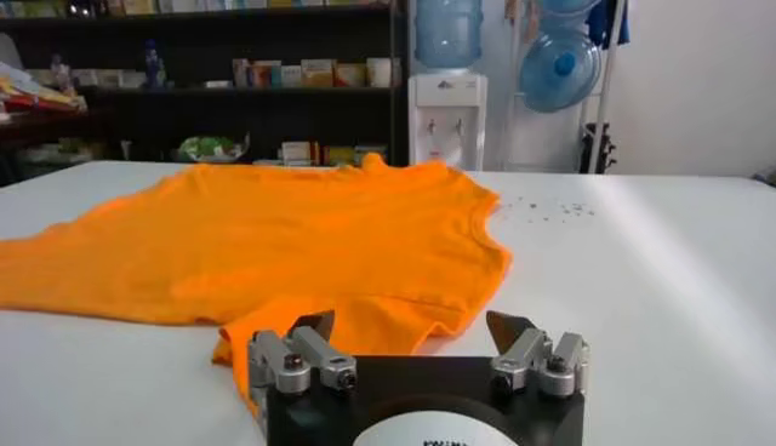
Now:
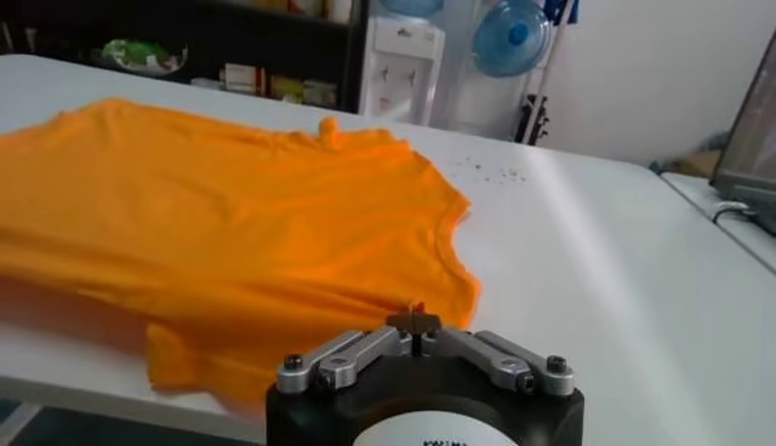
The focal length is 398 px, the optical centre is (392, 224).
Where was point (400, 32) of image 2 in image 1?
[441, 85]
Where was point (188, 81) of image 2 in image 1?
[250, 163]
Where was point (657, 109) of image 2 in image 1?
[746, 115]
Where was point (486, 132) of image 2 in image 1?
[545, 169]
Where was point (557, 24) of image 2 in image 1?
[606, 48]
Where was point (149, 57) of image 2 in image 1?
[217, 148]
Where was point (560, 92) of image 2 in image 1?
[623, 118]
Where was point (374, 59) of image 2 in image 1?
[418, 116]
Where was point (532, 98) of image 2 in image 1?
[592, 127]
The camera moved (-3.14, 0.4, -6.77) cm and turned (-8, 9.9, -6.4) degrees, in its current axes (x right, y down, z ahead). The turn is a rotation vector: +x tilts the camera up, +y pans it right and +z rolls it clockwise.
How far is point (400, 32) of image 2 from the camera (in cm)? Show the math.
In image 1: (441, 85)
Lens distortion: small
With the camera's turn undone = (441, 85) rotated by (8, -9.9, 6.4) degrees = (392, 24)
Shift in x = 392 - 400 = -8 px, too small to triangulate
Estimated depth ≈ 148.8 cm
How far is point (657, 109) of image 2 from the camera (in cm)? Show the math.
In image 1: (746, 115)
Lens distortion: small
With the camera's turn undone = (746, 115) rotated by (8, -9.9, 6.4) degrees = (660, 105)
Shift in y = 105 - 109 = -4 px, too small to triangulate
Estimated depth ≈ 193.2 cm
